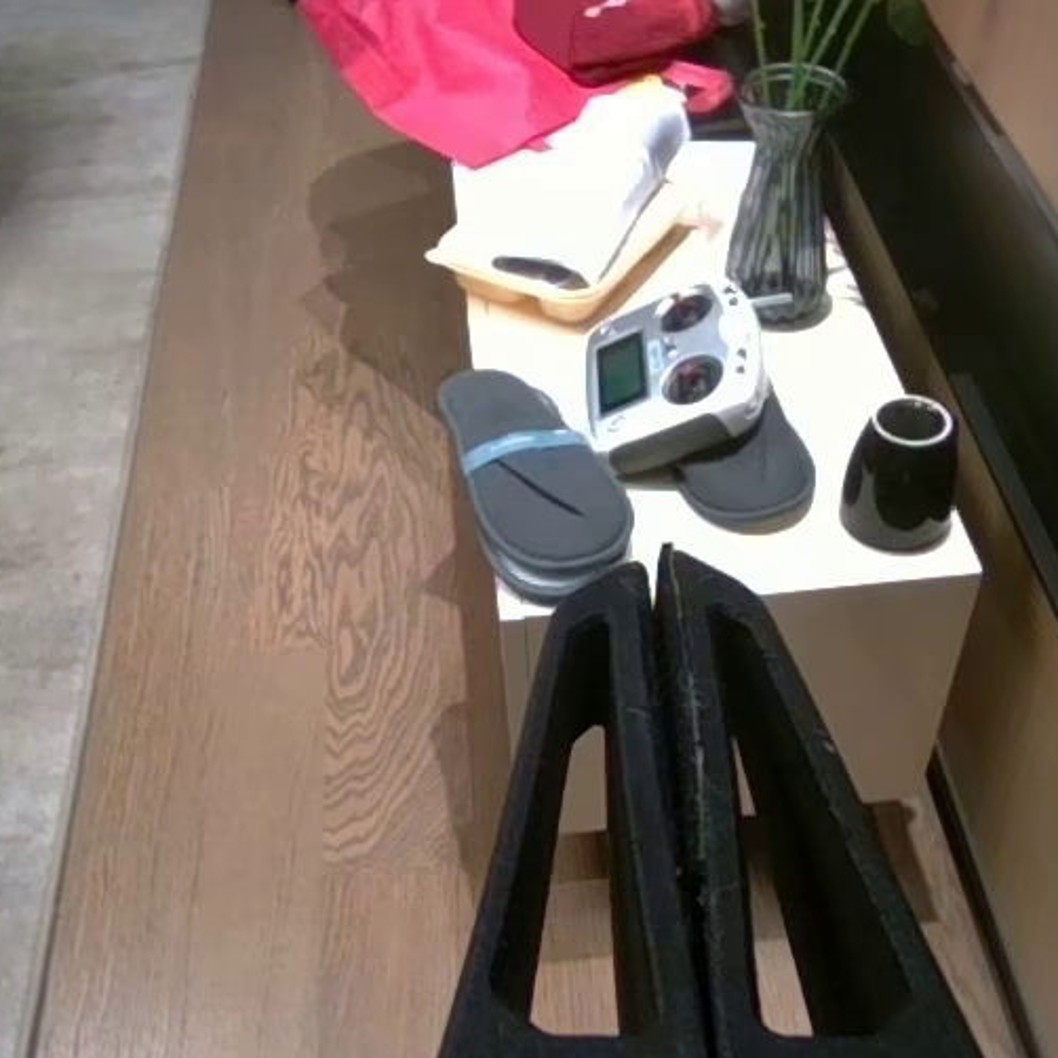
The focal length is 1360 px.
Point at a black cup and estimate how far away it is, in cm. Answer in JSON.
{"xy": [903, 458], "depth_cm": 105.2}
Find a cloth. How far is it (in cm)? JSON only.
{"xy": [405, 5], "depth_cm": 162.3}
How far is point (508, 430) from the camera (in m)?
1.140
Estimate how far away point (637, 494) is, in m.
1.124
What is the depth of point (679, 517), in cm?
110.3
